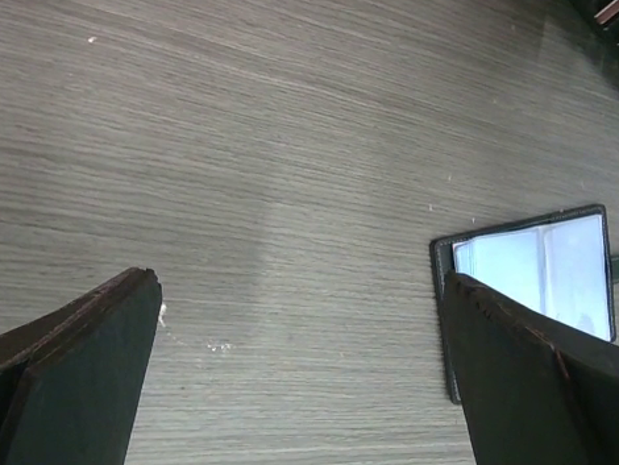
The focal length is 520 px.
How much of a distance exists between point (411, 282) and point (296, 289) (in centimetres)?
7.4

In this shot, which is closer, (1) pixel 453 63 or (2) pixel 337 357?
(2) pixel 337 357

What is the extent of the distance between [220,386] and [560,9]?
0.33 meters

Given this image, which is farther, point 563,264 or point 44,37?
point 563,264

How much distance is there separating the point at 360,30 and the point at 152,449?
0.24m

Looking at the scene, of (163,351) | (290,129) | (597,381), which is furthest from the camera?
(290,129)

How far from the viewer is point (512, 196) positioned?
338 mm

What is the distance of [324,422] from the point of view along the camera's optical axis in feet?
0.94

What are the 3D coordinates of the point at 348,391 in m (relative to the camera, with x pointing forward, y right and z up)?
(0.293, 0.022, -0.090)

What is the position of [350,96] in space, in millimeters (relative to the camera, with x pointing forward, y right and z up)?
(285, 23, 75)

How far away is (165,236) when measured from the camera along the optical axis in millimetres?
246

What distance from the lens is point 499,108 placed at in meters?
0.33

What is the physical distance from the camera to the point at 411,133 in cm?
30.3

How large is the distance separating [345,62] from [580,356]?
23.0 cm

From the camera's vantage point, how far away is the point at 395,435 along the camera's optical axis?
1.011ft

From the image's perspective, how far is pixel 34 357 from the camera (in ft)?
0.28

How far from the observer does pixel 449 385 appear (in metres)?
0.32
